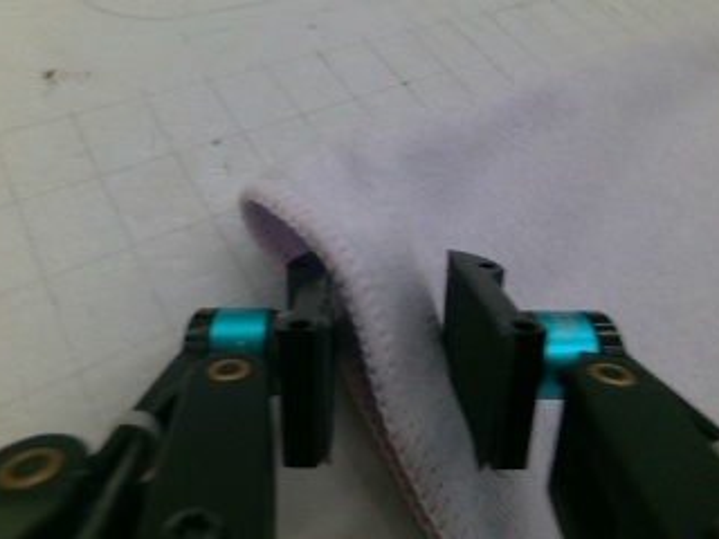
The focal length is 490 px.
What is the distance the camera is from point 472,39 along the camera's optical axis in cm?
18.6

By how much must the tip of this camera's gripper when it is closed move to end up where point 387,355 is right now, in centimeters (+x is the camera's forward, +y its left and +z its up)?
(-3.0, 0.1, -0.7)

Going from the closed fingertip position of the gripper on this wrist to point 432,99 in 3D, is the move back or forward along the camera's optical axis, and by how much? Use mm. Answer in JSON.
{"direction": "forward", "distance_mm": 48}

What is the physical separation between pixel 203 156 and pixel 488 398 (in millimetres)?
97

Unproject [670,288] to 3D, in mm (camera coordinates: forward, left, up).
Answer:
(127, -80, -5)

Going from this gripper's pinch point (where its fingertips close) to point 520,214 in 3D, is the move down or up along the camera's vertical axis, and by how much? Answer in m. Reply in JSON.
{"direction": "up", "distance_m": 0.022}

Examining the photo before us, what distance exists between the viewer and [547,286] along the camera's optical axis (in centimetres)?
11.6

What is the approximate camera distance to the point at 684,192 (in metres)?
0.160

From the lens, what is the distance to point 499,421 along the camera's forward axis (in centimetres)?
7.4

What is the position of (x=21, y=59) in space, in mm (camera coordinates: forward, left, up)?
(137, 98, 61)

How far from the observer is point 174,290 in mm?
109

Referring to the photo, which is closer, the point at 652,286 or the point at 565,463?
the point at 565,463

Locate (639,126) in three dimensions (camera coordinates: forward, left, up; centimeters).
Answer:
(17.3, -9.8, 5.0)

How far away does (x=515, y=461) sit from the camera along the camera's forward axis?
76mm

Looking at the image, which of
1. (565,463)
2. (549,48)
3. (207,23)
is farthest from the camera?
(549,48)

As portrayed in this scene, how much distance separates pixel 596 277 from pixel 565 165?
44 mm

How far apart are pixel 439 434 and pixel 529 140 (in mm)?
104

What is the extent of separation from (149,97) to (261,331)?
0.095m

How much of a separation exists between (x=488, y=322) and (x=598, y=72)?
0.468 feet

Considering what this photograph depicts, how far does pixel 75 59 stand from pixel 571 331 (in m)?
0.152

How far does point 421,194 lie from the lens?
123mm

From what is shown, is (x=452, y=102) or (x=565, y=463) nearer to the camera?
(x=565, y=463)

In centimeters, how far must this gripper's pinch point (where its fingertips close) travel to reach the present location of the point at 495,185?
4.9

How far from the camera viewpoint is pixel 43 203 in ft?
0.375

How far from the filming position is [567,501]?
0.228 feet

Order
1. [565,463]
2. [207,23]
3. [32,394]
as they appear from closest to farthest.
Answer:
[565,463], [32,394], [207,23]

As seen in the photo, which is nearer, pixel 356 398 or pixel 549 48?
pixel 356 398
